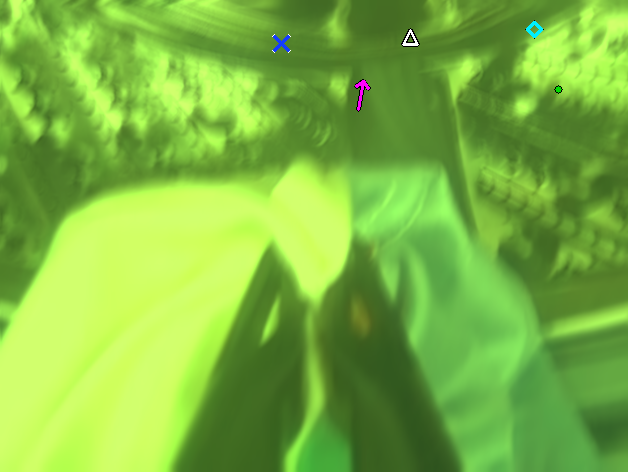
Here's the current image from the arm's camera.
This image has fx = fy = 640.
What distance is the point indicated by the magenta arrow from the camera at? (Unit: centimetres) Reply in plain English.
37.1 cm from the camera.
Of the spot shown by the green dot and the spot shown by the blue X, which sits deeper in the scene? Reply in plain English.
The spot shown by the blue X sits farther back.
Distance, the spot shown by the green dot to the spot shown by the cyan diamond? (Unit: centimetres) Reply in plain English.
Looks like 5.9 cm.
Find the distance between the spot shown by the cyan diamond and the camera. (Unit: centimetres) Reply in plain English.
The depth is 38.4 cm.
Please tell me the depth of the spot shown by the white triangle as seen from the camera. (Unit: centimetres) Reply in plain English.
Around 40.8 cm.
